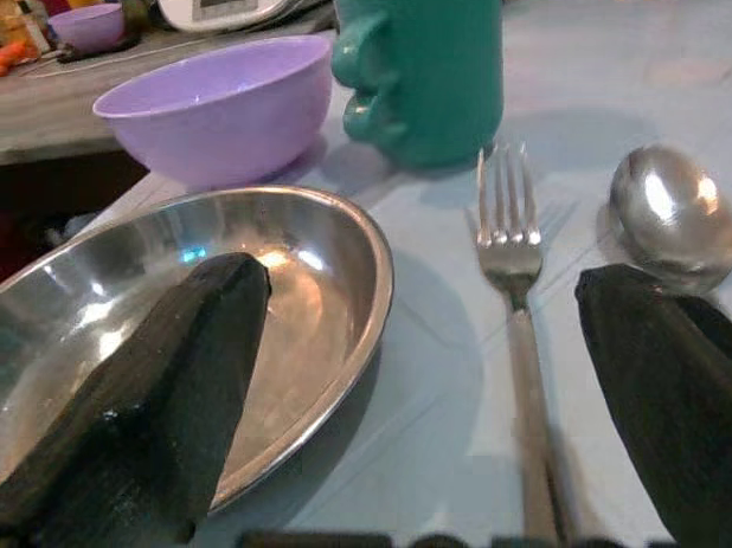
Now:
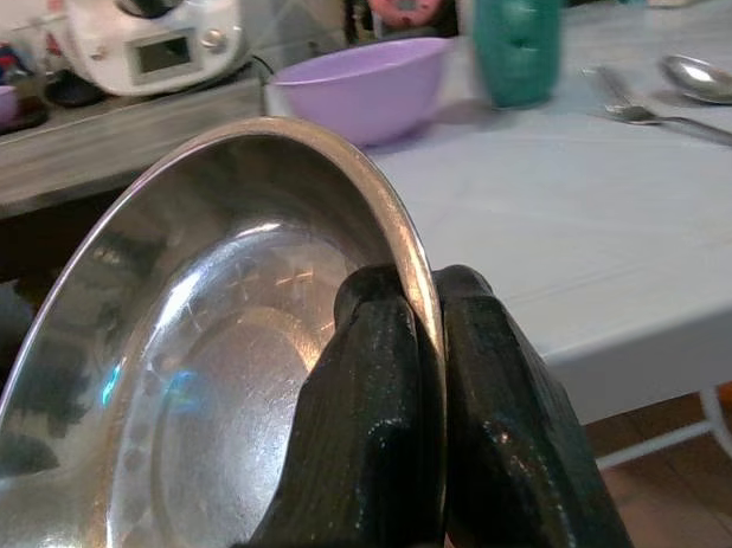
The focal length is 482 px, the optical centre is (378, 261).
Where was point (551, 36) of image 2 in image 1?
[442, 77]
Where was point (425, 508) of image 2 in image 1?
on the gripper
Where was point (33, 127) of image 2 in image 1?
[124, 50]
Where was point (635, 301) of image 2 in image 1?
out of view
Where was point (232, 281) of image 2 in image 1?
out of view
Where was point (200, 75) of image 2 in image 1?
[256, 14]
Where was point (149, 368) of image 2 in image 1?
out of view
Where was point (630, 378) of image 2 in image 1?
out of view
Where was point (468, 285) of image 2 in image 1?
on the gripper
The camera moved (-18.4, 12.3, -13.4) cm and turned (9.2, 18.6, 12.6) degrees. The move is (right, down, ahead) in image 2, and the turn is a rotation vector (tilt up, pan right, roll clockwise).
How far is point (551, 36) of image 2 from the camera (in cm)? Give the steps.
Same point in image 1: (442, 77)
Lens distortion: small
Without the rotation = (442, 77) rotated by (-9.2, -18.6, -12.6) degrees = (253, 166)
Parallax in x = 253 - 551 = -298 px
Pixels from centre = 253 - 378 = -125 px
Depth = (focal length * move right - pixels from centre * move ahead) / parallax = (482 * (-18.4) - (-125) * (-13.4)) / (-298) = (-8868.8 - 1675) / (-298) = -10543.8 / (-298) = 35.4 cm
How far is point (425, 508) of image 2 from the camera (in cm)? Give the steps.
Same point in image 1: it moves with the camera, so can't triangulate
Depth by eye: about 6.4 cm
